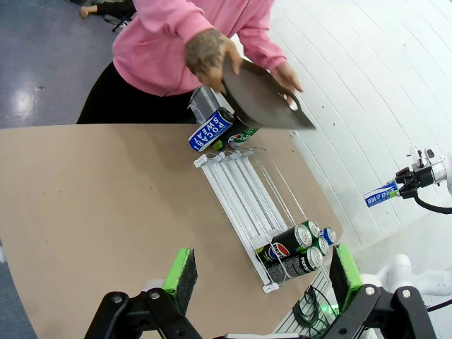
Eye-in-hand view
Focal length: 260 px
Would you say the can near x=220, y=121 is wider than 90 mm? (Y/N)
N
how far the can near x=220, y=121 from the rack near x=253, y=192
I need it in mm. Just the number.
240
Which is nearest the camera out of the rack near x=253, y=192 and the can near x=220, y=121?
can
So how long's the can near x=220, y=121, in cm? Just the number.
13.4
